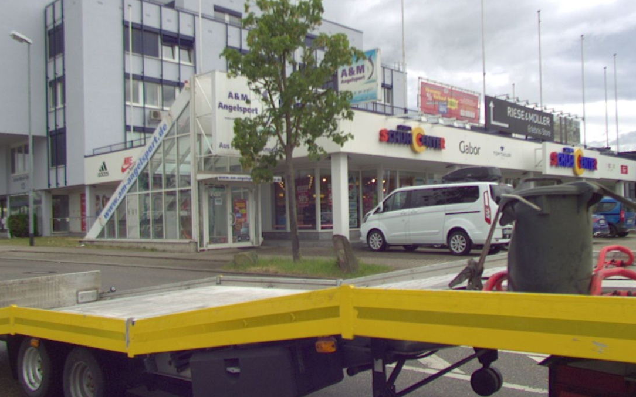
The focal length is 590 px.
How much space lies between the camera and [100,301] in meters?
7.45

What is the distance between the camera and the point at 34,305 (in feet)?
22.4

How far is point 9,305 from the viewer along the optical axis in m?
6.56

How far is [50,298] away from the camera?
22.9ft
